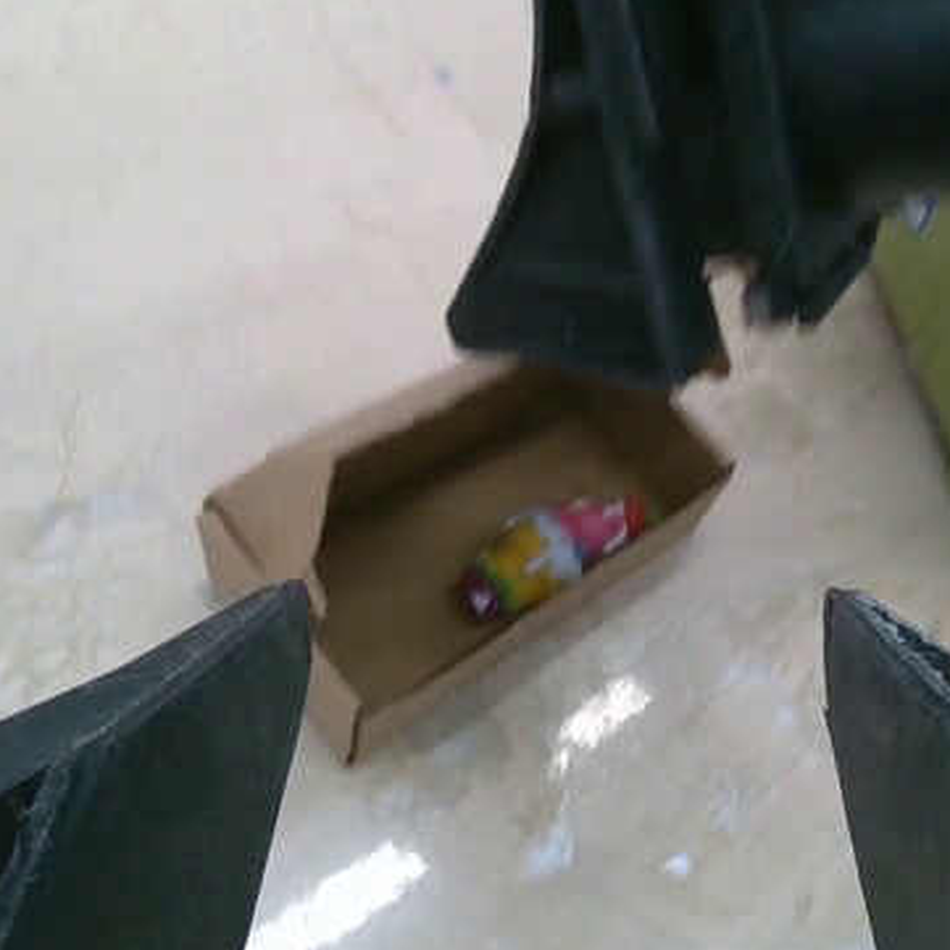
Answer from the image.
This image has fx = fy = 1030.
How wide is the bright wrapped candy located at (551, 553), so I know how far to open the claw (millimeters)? 33mm
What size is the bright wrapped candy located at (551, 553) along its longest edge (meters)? 0.072m
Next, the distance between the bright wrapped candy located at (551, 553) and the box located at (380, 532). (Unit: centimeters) 7.6cm
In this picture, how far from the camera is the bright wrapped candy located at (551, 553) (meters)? 0.388m
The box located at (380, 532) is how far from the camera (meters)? 0.416m
